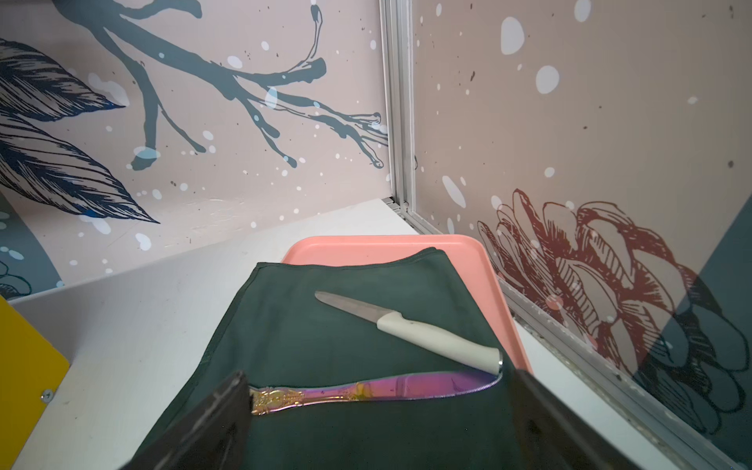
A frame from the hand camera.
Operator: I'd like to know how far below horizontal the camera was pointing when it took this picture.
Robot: About 31°.
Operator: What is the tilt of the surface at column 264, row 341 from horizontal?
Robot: About 8°.
